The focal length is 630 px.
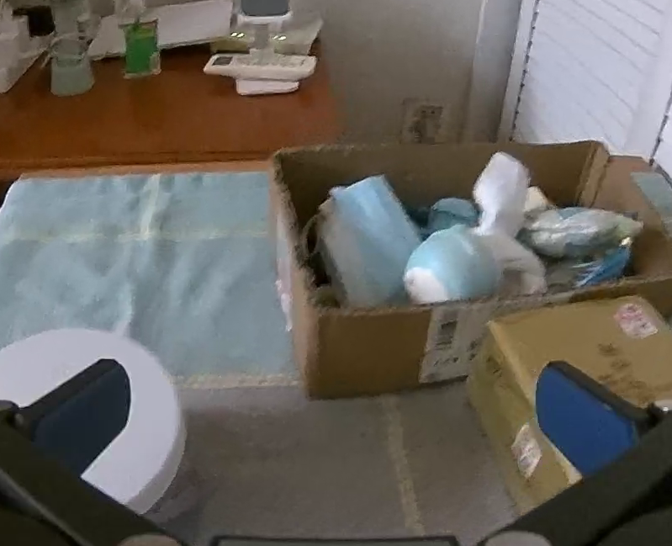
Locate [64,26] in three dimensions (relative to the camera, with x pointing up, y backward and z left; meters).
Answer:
(0.302, -0.687, 0.341)

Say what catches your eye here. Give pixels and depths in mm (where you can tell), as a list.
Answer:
- wooden nightstand (140, 124): 664 mm
- white round lidded container (147, 426): 225 mm
- yellow padded envelope (594, 377)
- light-blue round plush toy (447, 269): 296 mm
- open cardboard box (383, 352): 303 mm

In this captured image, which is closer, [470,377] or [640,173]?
[470,377]

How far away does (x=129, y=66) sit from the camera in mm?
743

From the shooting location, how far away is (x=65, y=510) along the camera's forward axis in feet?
0.222

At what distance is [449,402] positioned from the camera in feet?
1.066

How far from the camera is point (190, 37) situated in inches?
31.35

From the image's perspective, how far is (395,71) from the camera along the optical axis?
1.022 meters

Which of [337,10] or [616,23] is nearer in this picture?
[616,23]

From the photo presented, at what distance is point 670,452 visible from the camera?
0.257ft

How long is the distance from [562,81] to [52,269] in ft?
2.397

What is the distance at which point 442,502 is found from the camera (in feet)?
0.916

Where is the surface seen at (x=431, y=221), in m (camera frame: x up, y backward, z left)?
(0.032, -0.396, -0.061)

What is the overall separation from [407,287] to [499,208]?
0.242 ft

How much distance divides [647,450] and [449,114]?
3.489ft

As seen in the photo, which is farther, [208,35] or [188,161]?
[208,35]

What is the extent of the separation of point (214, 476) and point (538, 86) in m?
0.822

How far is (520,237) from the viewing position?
1.173 ft
